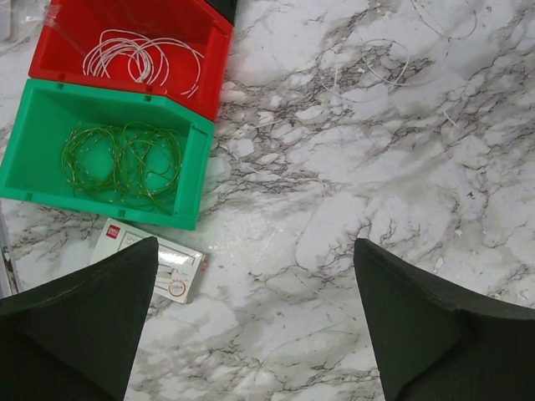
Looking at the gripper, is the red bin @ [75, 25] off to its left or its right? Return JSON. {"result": "left"}
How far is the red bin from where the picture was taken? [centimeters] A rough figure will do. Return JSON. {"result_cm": 36}
